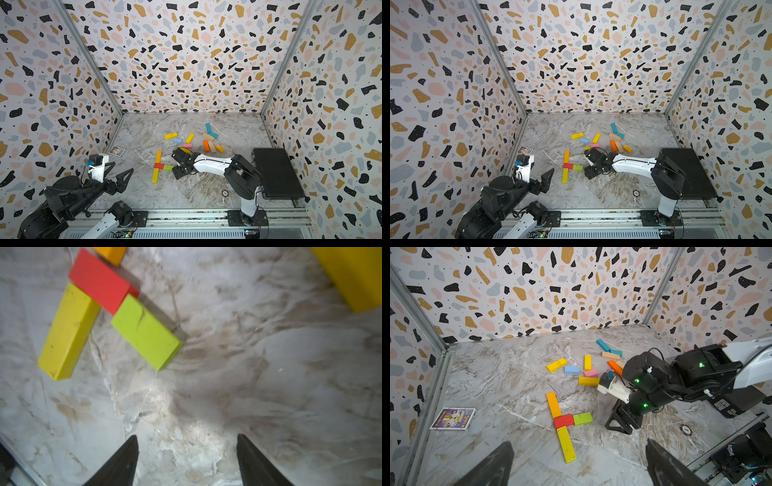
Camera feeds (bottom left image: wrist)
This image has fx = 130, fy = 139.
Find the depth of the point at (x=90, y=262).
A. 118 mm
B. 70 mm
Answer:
A.
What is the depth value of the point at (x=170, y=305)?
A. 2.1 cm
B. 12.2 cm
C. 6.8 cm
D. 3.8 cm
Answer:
B.
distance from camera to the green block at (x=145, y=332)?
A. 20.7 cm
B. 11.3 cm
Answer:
B.
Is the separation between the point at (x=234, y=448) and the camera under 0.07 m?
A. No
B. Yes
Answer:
A.
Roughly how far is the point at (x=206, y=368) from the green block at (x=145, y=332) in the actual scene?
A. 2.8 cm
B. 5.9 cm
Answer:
B.
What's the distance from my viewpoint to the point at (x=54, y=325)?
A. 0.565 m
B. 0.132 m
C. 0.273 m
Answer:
B.
